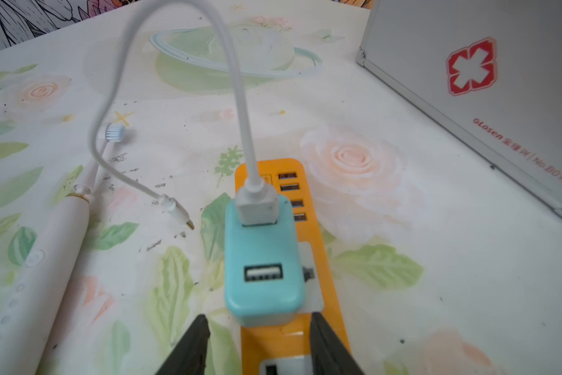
Which side of the frame must the electric toothbrush located at (12, 351) be shifted toward so it is in line with the gripper?

Right

For the gripper to move toward the electric toothbrush located at (12, 351), is the correct image-space direction up or down?

Down

In image coordinates, is the electric toothbrush located at (12, 351) located right or left of the orange power strip located at (267, 343)?

Left

